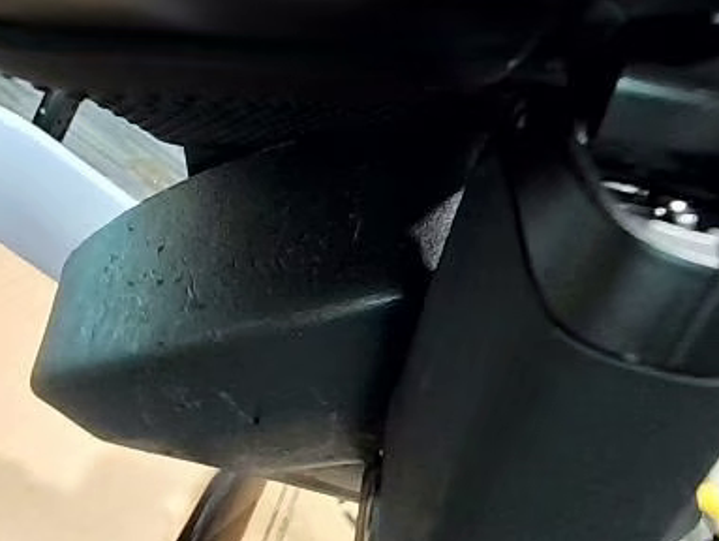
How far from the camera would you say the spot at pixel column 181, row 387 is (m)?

0.083 meters.

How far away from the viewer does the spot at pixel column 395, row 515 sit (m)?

0.078 meters.

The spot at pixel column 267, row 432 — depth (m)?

0.085 meters.

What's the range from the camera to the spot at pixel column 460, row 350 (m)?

0.066 meters.

